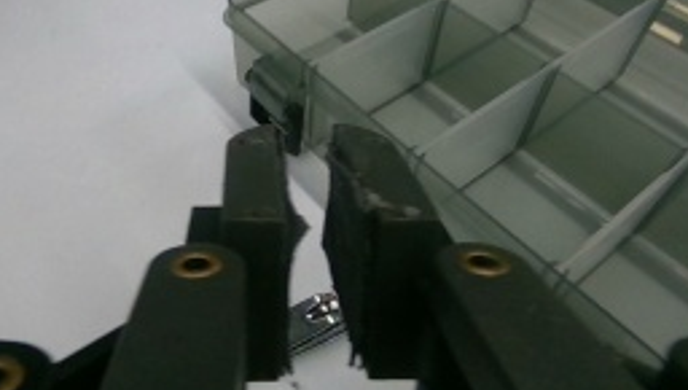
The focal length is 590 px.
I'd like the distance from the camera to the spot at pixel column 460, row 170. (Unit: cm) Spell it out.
Twenty centimetres.

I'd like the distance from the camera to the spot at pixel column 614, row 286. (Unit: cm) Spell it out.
Twenty centimetres.

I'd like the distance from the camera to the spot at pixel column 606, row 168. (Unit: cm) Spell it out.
Twenty-one centimetres.

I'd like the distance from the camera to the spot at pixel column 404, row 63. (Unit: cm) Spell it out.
Twenty-three centimetres.

